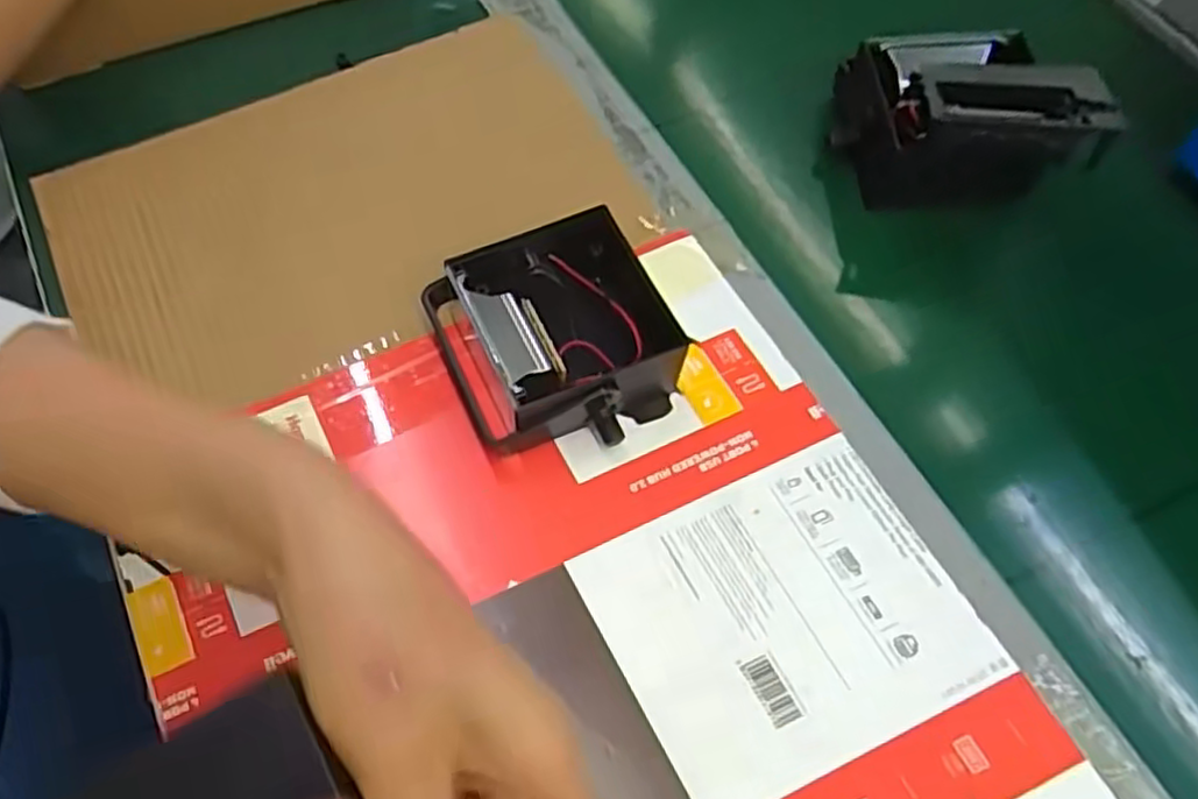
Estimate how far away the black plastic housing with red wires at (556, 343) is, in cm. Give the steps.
Edges: (453, 382), (665, 303)
Real span ≈ 10.4 cm
Apparent span = sqrt((665 - 453)^2 + (382 - 303)^2) = 226 px
Focal length ≈ 780 px
Depth = focal length * real span / apparent span = 780 * 10.4 / 226 = 35.9 cm
